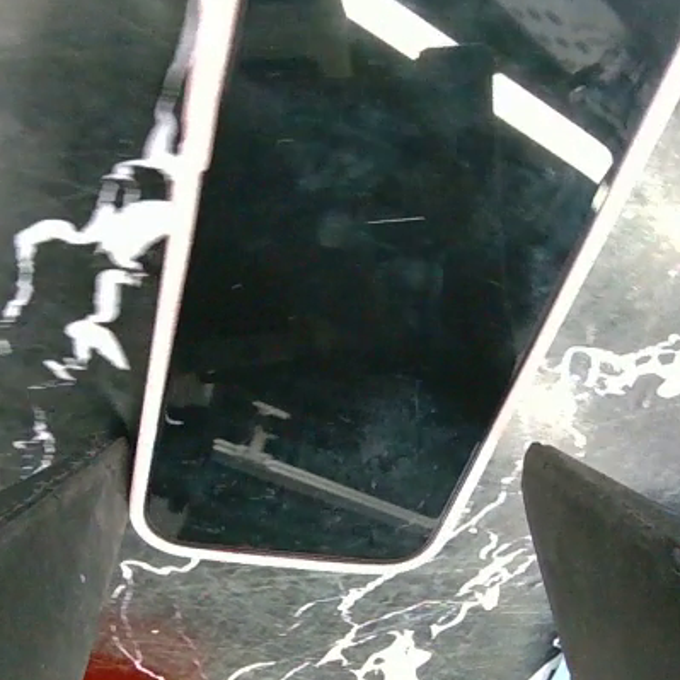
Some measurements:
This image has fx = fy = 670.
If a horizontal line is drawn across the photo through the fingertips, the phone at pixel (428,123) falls above it.
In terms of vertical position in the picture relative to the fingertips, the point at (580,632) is further down.
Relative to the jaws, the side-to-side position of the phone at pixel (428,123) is 1.8 centimetres to the right.
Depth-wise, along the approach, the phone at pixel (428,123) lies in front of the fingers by 2.6 centimetres.
